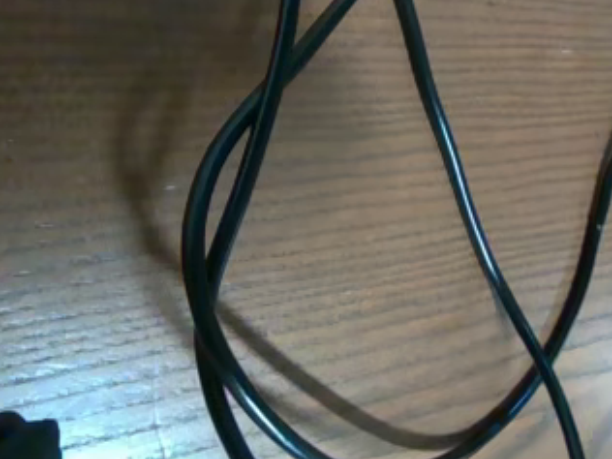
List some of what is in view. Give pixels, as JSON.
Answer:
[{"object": "black cords", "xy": [446, 171]}]

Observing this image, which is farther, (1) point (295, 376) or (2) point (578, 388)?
(2) point (578, 388)

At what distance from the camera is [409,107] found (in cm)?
18.2

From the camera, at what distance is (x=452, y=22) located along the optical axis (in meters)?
0.187

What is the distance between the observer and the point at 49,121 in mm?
137

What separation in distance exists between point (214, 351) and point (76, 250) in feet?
0.131

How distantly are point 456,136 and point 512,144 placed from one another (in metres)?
0.025

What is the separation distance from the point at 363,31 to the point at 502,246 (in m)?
0.085

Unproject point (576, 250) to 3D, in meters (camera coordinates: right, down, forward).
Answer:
(0.099, 0.008, 0.224)

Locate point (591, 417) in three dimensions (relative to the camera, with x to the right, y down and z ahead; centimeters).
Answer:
(11.1, 7.3, 23.6)

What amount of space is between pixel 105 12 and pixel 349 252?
8.6 centimetres

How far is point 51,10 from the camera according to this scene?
0.136 m

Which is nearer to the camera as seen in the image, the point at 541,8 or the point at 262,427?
the point at 262,427

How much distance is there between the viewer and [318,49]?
16.7cm

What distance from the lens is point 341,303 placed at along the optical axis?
0.579 ft

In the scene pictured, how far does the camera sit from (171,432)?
15.6cm

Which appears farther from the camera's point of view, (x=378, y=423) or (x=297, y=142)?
(x=378, y=423)

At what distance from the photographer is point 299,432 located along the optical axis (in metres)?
0.173
